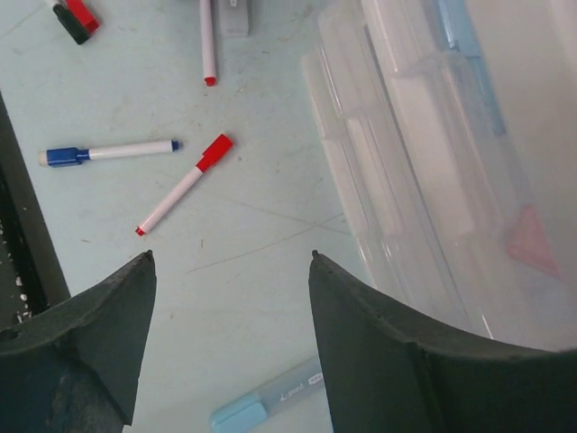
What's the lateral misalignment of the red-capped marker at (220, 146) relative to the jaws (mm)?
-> left by 10 mm
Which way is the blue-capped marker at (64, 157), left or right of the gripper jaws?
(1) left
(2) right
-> (1)
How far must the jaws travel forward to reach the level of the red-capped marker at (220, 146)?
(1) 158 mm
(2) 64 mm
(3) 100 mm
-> (1)
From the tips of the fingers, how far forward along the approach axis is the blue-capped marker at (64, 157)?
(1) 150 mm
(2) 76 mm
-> (1)
